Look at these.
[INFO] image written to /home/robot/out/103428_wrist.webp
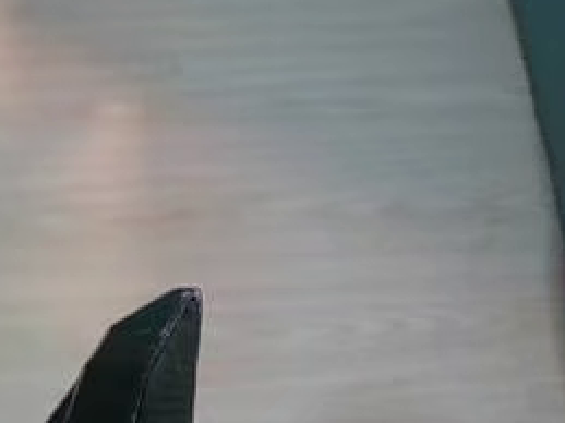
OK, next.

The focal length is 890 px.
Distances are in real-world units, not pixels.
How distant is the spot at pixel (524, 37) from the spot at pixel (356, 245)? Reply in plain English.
Looks like 12.4 inches.
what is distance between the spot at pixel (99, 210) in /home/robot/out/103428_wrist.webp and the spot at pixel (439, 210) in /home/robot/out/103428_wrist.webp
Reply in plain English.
About 13.9 inches apart.
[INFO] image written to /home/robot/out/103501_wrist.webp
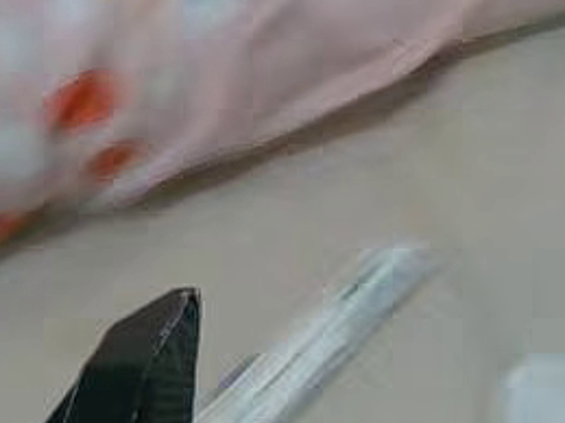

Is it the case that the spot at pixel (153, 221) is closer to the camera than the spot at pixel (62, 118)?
no
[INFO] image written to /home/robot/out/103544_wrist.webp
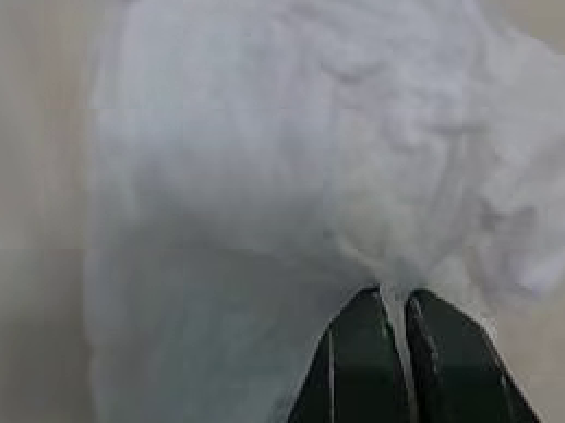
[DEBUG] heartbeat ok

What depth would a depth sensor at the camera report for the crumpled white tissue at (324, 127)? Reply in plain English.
Close to 4.4 inches.
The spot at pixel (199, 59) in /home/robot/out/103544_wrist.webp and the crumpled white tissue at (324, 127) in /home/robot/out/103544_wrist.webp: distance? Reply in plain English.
Close to 0.8 inches.
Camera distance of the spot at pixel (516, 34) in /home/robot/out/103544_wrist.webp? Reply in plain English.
The spot at pixel (516, 34) in /home/robot/out/103544_wrist.webp sits about 4.7 inches away.
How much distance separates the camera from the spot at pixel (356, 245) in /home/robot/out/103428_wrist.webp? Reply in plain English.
Somewhere near 35.3 inches.
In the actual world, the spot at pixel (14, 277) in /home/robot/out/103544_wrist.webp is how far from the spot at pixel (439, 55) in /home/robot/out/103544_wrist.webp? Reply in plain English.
2.6 inches or so.
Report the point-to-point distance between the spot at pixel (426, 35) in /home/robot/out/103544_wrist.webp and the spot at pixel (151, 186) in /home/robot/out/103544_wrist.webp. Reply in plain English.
Roughly 1.6 inches.
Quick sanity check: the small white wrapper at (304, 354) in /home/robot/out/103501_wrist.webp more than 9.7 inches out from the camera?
yes
